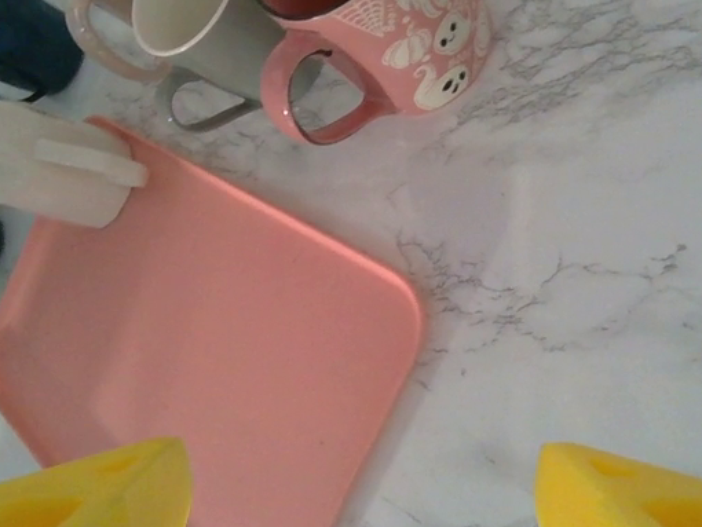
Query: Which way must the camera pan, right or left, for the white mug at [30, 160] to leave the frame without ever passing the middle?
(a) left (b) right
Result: (b) right
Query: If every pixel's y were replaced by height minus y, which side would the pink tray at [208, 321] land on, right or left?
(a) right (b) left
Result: (b) left
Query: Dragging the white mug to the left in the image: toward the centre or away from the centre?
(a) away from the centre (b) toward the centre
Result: (a) away from the centre
